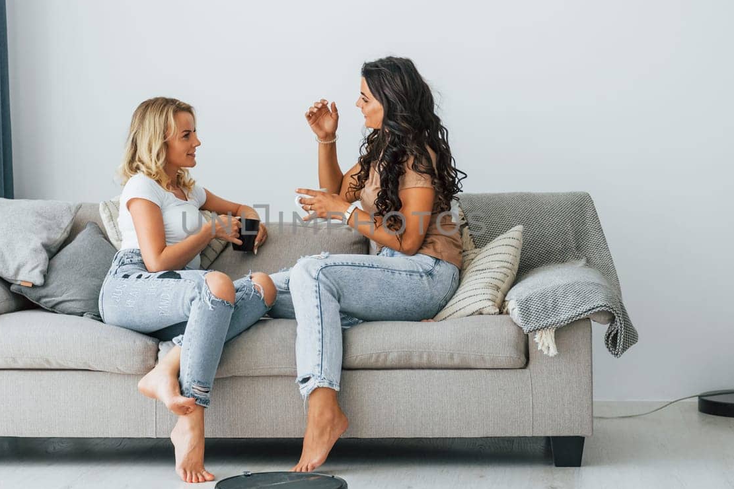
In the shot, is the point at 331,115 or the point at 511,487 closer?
the point at 511,487

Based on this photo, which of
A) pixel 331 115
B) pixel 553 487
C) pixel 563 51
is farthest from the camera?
pixel 563 51

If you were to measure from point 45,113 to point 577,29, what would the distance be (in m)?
2.02

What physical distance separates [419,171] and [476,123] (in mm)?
1038

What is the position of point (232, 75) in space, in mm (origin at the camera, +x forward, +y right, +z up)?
(3824, -506, 639)

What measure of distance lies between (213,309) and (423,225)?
0.64 m

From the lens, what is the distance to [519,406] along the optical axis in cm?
264

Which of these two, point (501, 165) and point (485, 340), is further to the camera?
point (501, 165)

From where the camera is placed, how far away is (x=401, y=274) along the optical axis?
9.07 ft

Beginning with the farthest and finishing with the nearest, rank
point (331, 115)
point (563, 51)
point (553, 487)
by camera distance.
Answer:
point (563, 51), point (331, 115), point (553, 487)

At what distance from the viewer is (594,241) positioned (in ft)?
10.2

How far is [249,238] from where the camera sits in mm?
3162

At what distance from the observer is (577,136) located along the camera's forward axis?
3.72 metres

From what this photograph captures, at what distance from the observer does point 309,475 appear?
2330 mm

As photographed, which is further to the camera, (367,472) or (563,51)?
(563,51)

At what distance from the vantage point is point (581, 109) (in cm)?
371

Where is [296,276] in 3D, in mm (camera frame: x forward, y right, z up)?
(2686, -185, -85)

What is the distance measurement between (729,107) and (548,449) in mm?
1515

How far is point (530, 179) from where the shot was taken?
12.3 feet

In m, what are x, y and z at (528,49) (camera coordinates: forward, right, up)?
(3.72, 0.59, 0.71)

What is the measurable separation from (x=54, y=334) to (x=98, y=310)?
28 centimetres

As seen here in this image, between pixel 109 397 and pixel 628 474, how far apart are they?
53.0 inches

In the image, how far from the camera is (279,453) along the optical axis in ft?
9.52
